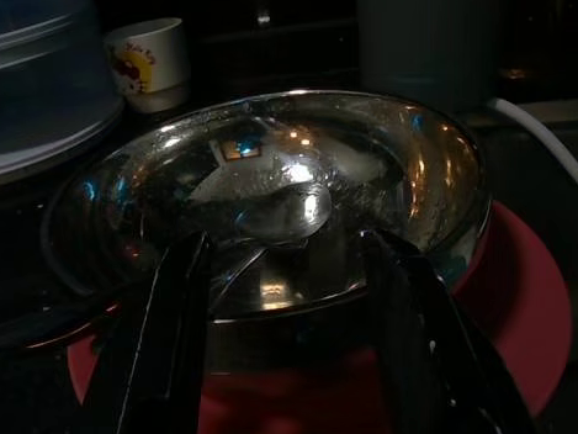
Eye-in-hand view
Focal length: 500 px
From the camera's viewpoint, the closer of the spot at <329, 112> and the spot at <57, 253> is the spot at <57, 253>.
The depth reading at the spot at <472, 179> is 17.5 centimeters.
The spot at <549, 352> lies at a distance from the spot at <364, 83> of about 31.9 centimeters.
